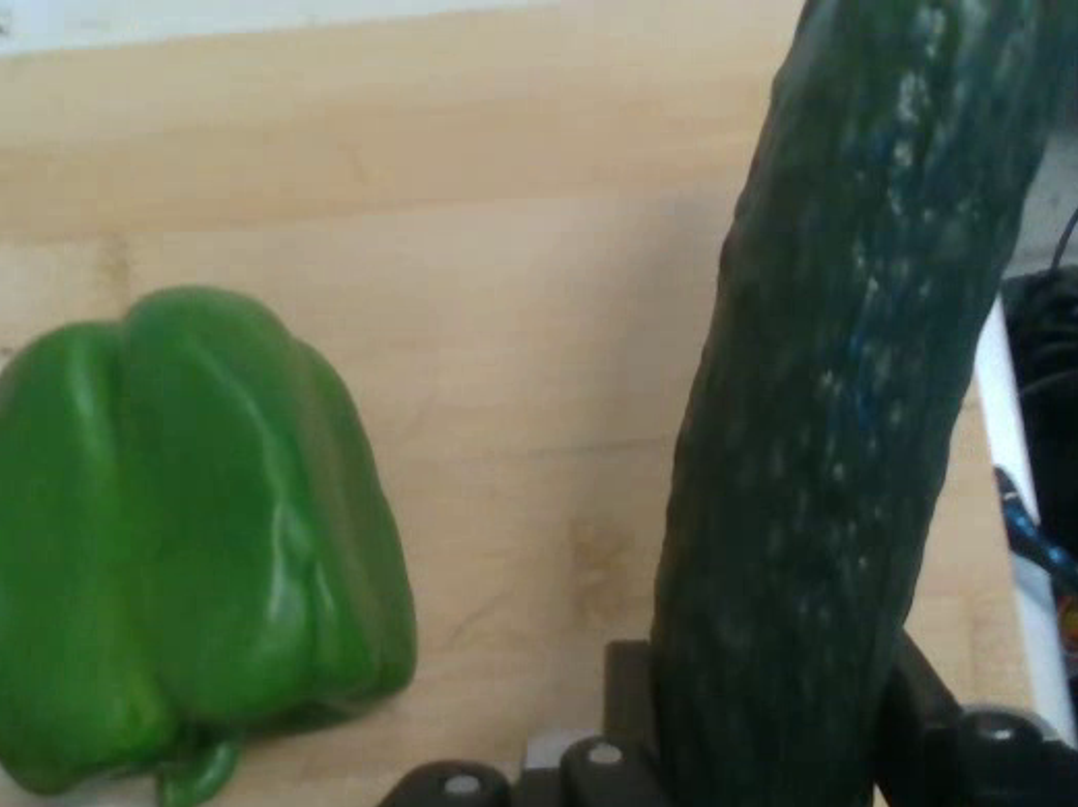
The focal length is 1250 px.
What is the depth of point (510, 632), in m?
0.259
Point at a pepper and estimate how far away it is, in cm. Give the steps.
Position in the image: (185, 578)
Opposite edges: (89, 324), (235, 762)
Span in pixels = √((235 − 89)² + (762 − 324)²) = 462 px
Actual span ≈ 8.1 cm
Distance = focal length × actual span / span in pixels = 1250 × 8.1 / 462 = 21.9 cm
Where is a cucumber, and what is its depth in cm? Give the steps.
Position in the image: (874, 228)
Opposite edges: (692, 387), (946, 455)
Span in pixels = √((946 − 692)² + (455 − 387)²) = 263 px
Actual span ≈ 3.2 cm
Distance = focal length × actual span / span in pixels = 1250 × 3.2 / 263 = 15.2 cm
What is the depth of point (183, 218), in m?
0.277
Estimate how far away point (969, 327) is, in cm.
14.8
